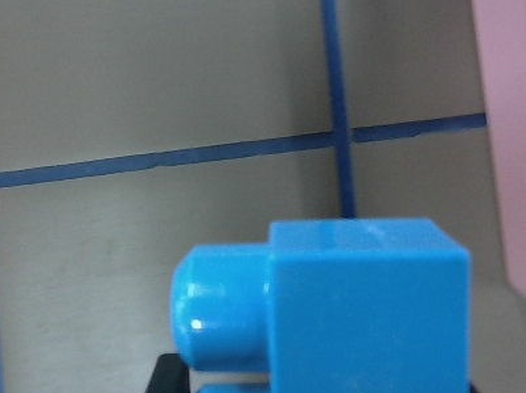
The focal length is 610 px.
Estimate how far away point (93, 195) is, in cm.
40.2
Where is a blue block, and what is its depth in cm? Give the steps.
Location: (348, 309)
Edges: (177, 346), (467, 346)
Size in the image = 467 − 177 = 290 px
True size ≈ 5.8 cm
Depth = focal length × true size / size in the image = 610 × 5.8 / 290 = 12.2 cm
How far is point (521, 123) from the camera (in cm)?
35.4
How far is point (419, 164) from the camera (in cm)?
40.8
